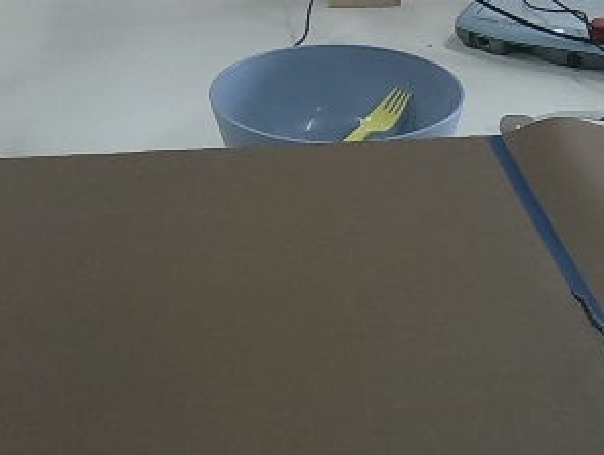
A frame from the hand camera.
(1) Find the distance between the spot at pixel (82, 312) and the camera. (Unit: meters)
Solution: The distance between the lens and the spot at pixel (82, 312) is 0.493 meters.
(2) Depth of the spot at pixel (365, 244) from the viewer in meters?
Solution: From the viewpoint of this photo, the spot at pixel (365, 244) is 0.537 meters away.
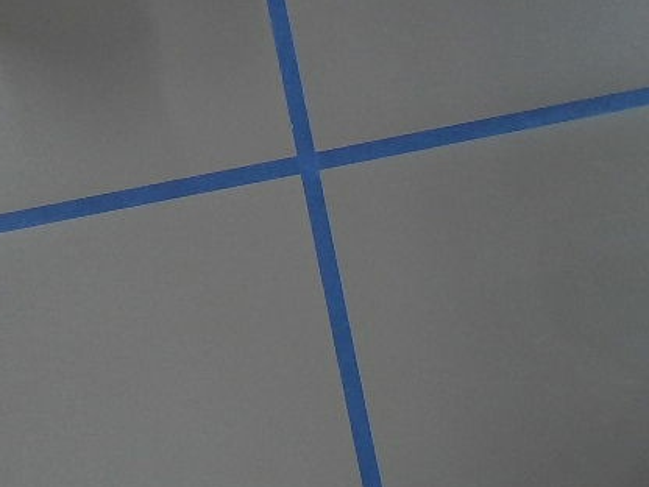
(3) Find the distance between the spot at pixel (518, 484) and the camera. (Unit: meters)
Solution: The distance between the lens and the spot at pixel (518, 484) is 0.377 meters.
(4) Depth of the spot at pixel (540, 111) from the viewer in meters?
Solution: From the viewpoint of this photo, the spot at pixel (540, 111) is 0.398 meters away.
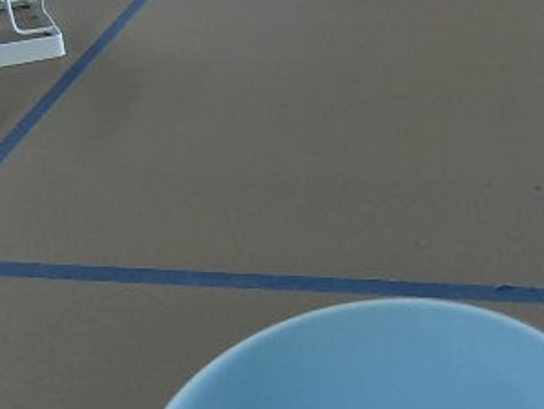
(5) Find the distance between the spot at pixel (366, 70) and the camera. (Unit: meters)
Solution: The distance between the lens and the spot at pixel (366, 70) is 0.512 meters.
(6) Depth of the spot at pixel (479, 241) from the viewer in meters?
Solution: From the viewpoint of this photo, the spot at pixel (479, 241) is 0.343 meters away.
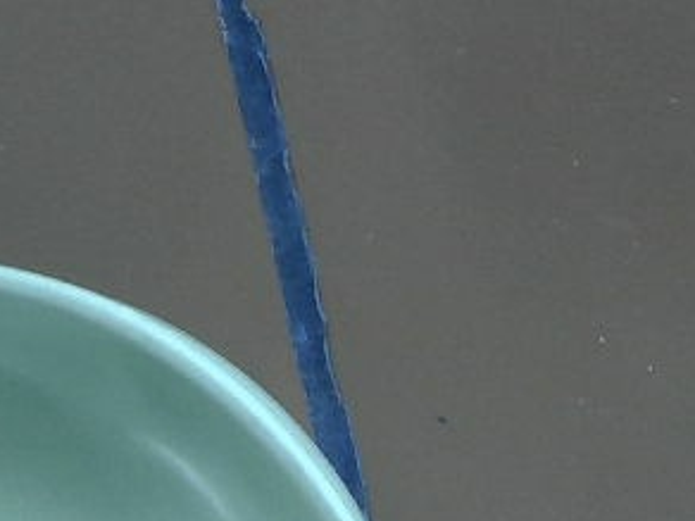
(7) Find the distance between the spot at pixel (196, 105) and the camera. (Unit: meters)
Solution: The distance between the lens and the spot at pixel (196, 105) is 0.275 meters.
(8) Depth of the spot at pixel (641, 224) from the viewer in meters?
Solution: From the viewpoint of this photo, the spot at pixel (641, 224) is 0.254 meters away.
